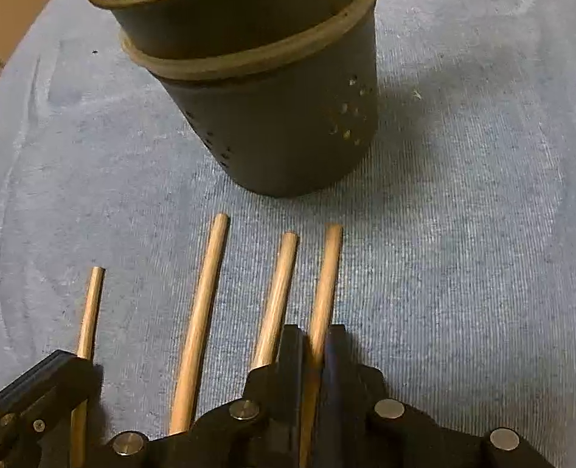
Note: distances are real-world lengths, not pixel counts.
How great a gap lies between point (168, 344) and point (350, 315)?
74mm

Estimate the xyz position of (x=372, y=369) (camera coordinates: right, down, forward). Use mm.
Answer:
(23, 37, 95)

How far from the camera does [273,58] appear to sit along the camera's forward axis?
0.262ft

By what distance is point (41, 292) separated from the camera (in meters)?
0.17

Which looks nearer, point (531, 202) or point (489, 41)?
point (531, 202)

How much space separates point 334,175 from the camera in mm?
143

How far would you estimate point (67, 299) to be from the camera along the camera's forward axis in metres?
0.16

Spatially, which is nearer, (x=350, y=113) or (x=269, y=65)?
(x=269, y=65)

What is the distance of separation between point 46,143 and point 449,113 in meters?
0.24

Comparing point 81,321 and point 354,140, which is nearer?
point 354,140

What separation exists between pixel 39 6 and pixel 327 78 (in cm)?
127.1

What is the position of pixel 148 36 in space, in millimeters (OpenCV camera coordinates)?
(-35, -48, 78)

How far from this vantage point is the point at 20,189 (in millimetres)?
204

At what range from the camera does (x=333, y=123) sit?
11.6 cm

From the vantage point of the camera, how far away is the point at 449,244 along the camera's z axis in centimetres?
12.9

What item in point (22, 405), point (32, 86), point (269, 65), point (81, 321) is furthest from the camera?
point (32, 86)

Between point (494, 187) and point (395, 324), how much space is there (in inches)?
2.65

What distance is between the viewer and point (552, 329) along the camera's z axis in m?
0.11

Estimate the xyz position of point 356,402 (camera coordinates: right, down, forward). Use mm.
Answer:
(16, 40, 82)

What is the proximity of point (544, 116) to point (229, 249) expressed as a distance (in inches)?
6.04

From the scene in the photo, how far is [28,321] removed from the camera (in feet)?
0.54

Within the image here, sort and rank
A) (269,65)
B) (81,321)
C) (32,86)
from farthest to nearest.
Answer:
1. (32,86)
2. (81,321)
3. (269,65)

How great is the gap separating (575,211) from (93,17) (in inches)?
15.03
